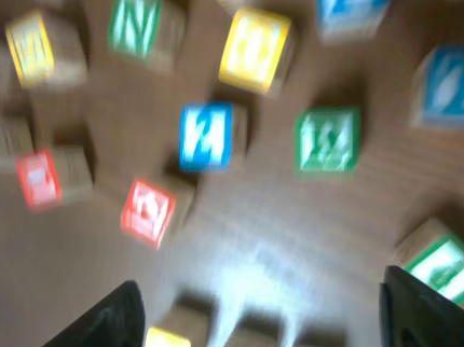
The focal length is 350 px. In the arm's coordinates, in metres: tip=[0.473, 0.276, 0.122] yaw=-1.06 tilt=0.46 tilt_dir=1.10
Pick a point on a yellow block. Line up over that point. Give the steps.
Yellow block: at (259, 31)
Where the gripper would land: (306, 224)
Offset right in the picture ≈ -0.020 m
Offset up in the picture ≈ 0.103 m
Picture right, in the arm's axes = (cos(yaw), sin(yaw)) = (cos(-1.06), sin(-1.06)) = (0.489, -0.872)
Picture up, in the arm's axes = (-sin(yaw), cos(yaw)) = (0.872, 0.489)
Move = offset right × picture right + offset up × picture up = -0.020 × (0.489, -0.872) + 0.103 × (0.872, 0.489) = (0.080, 0.068) m
Target = tip + move = (0.473, 0.276) + (0.080, 0.068) = (0.553, 0.344) m
Distance to move = √(0.080² + 0.068²) = 0.105 m
Lined up before moving (within 0.02 m)? 0.105 ≥ 0.02, so no
